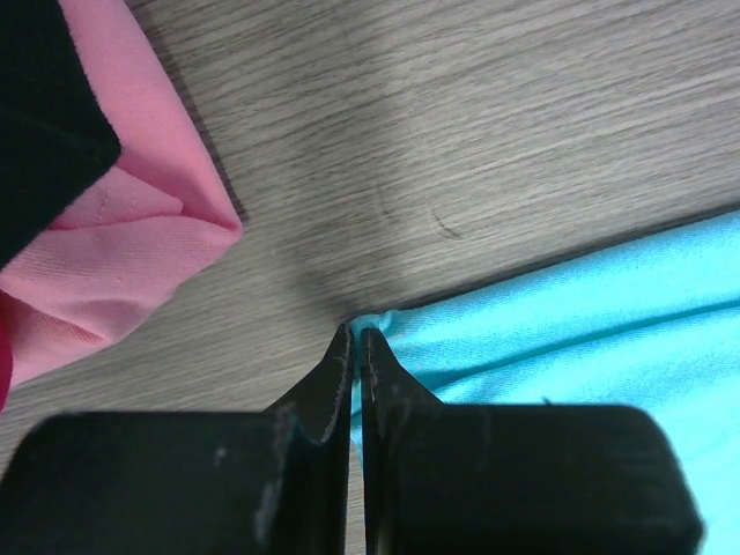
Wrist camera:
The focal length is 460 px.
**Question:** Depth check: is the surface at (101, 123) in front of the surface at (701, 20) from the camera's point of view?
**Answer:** Yes.

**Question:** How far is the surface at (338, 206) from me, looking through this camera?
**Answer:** Roughly 135 mm.

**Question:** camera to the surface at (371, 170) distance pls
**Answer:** Roughly 130 mm.

